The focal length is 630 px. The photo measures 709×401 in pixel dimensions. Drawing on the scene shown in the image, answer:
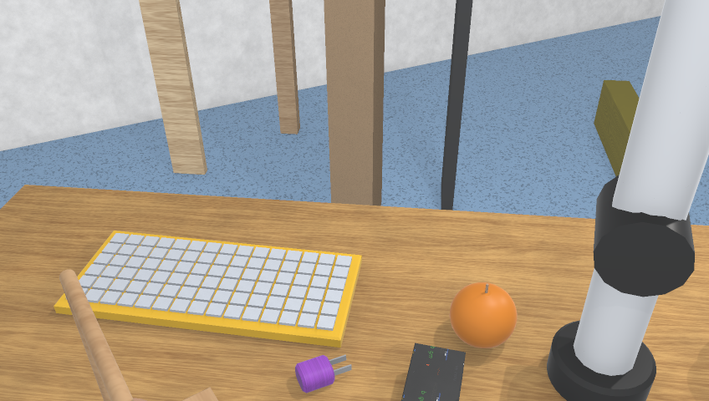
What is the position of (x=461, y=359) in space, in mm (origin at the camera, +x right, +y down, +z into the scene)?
(94, 140, 554)

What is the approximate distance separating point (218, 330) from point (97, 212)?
287 mm

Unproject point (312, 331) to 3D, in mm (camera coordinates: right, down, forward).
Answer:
(-41, 128, 615)

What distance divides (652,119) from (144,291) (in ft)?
1.655

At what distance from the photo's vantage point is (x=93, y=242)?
0.756 meters

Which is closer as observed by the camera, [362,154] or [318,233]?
[318,233]

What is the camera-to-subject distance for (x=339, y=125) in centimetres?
177.3

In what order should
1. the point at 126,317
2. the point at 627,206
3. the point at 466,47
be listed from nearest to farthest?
the point at 627,206 → the point at 126,317 → the point at 466,47

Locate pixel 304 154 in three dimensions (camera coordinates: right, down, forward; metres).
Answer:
(-0.210, -0.192, 2.658)

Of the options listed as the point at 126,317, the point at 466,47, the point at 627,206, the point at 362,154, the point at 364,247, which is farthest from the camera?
the point at 466,47

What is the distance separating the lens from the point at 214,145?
273.0 centimetres

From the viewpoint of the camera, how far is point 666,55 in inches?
15.53

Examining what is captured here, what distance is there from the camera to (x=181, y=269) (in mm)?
688

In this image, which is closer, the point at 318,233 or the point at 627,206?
the point at 627,206

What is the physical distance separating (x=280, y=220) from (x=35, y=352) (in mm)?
306

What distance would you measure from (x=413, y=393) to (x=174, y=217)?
1.353ft

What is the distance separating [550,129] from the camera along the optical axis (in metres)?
2.821

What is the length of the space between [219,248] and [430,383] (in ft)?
0.995

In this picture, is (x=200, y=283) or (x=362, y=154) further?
(x=362, y=154)

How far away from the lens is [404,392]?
0.526 meters

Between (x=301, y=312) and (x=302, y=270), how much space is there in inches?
2.40

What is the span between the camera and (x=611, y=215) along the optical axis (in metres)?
0.469

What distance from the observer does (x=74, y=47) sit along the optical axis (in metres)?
2.626
